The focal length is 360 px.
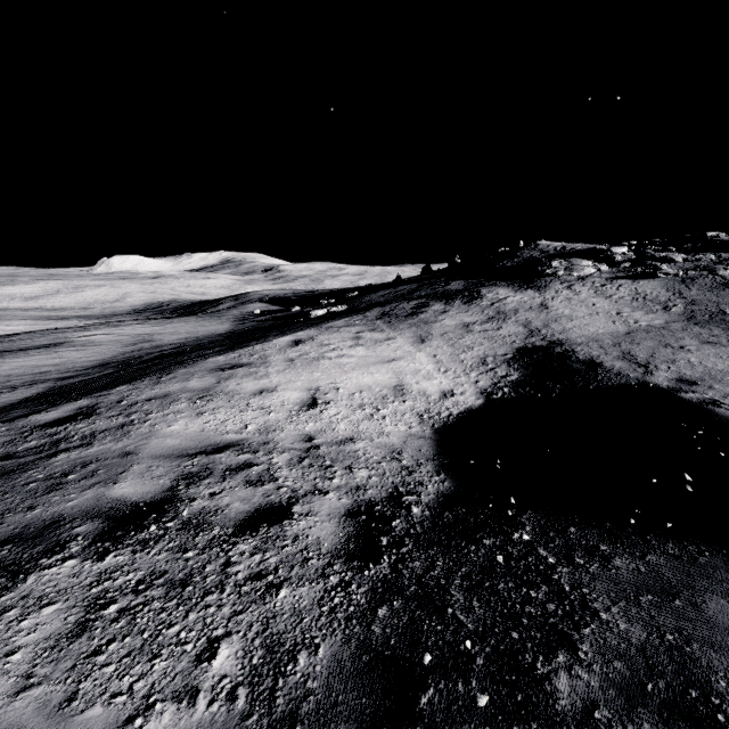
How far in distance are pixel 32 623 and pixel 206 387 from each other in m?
5.51

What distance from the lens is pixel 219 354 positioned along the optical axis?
397 inches

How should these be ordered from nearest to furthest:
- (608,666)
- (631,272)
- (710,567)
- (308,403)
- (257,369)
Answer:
(608,666), (710,567), (308,403), (257,369), (631,272)

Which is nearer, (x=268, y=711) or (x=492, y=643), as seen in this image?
(x=268, y=711)

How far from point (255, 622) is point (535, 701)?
66.0 inches

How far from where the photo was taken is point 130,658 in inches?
81.7

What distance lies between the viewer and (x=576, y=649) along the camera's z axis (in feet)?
6.96

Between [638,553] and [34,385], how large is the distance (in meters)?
12.7

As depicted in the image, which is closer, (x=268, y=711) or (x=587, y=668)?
(x=268, y=711)

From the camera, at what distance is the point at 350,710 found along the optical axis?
1.87 m

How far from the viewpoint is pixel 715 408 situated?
6.00 m

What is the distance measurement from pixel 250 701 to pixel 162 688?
47 cm

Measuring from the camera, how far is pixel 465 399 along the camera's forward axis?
8500 millimetres

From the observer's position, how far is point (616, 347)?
1066 cm

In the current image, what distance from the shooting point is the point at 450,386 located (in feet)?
29.6

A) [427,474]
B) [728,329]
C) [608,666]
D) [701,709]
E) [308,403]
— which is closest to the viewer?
[701,709]

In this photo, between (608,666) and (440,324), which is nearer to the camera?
(608,666)

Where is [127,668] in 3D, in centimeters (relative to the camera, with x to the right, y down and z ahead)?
(-132, 169, 203)

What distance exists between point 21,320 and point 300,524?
8068 cm

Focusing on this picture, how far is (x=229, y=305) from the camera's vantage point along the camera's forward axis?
6988 cm

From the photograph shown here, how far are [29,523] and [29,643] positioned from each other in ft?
5.32

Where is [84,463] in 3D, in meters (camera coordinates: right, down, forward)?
(-3.51, 1.24, 4.58)

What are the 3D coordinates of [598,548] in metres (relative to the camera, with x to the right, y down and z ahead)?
(1.99, 1.57, 3.11)
